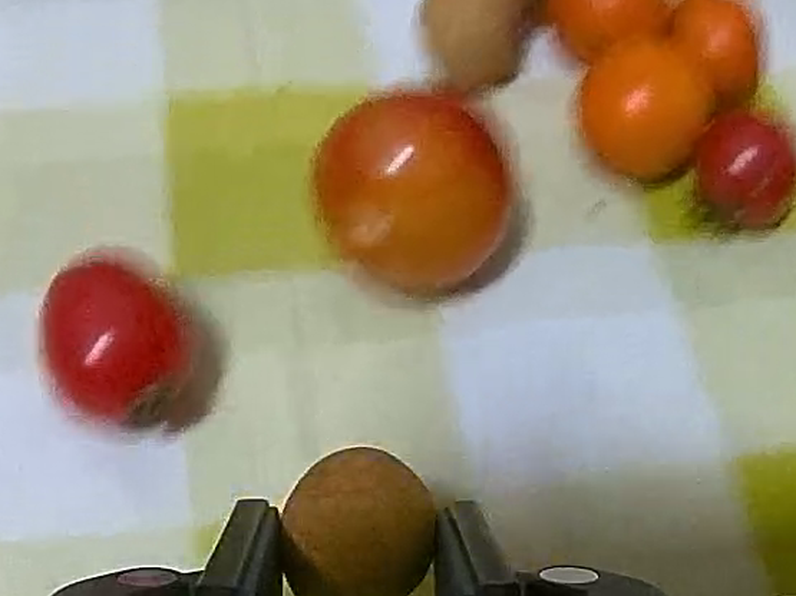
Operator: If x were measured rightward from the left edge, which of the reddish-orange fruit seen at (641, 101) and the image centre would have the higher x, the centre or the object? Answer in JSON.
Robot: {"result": "the object"}
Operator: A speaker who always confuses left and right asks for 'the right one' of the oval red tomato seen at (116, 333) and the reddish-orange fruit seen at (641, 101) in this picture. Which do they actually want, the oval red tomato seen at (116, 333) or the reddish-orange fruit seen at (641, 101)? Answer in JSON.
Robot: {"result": "the oval red tomato"}
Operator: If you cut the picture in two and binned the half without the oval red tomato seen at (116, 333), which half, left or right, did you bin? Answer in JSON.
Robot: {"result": "right"}
